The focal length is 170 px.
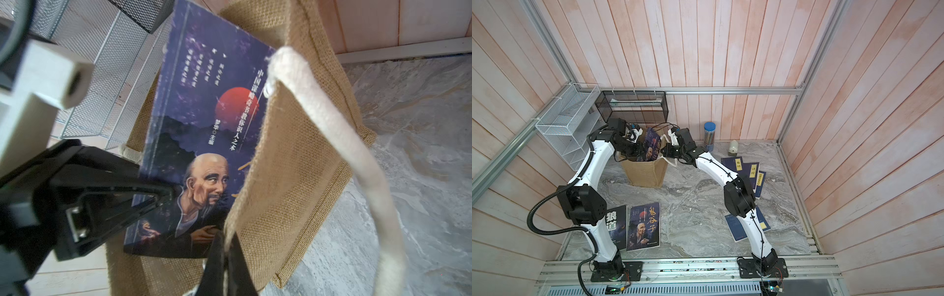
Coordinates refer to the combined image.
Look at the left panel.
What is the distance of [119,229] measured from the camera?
0.404 ft

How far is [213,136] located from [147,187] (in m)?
0.063

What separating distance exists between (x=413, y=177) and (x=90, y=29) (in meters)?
0.593

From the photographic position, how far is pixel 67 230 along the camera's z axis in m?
0.109

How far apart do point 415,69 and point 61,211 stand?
15.82 inches

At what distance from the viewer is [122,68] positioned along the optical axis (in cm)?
39.1

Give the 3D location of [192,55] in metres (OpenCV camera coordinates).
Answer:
(-0.023, -0.057, 0.112)

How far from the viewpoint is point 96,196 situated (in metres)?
0.118

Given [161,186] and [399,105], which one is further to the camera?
[399,105]

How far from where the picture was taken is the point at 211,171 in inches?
5.65

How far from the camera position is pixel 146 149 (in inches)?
4.88

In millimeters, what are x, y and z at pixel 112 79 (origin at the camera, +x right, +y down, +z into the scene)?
(-266, -144, 386)

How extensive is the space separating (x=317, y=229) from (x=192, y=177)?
204mm

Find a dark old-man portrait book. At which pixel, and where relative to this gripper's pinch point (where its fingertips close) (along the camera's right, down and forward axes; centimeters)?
(205, 133), offset (-1.8, -6.0, 3.7)

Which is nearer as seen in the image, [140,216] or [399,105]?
[140,216]

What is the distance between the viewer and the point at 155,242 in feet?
0.478

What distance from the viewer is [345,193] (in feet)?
0.765

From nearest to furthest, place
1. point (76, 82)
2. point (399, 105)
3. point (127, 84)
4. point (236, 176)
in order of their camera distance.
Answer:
point (76, 82) < point (236, 176) < point (399, 105) < point (127, 84)

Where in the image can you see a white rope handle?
(339, 143)
